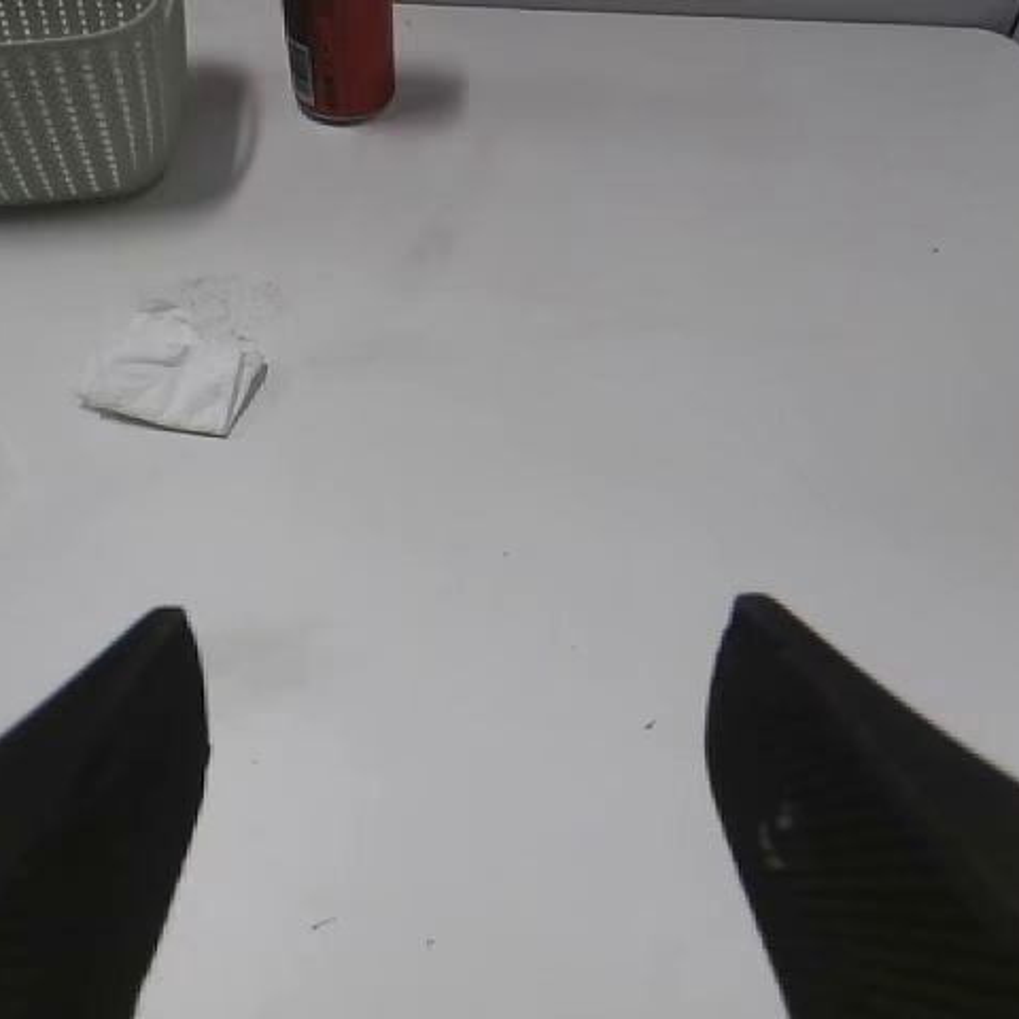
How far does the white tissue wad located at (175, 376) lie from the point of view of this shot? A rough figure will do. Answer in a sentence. In this image, the depth of the white tissue wad located at (175, 376) is roughly 42 cm.
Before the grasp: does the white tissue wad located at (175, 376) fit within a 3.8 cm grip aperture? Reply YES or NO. NO.
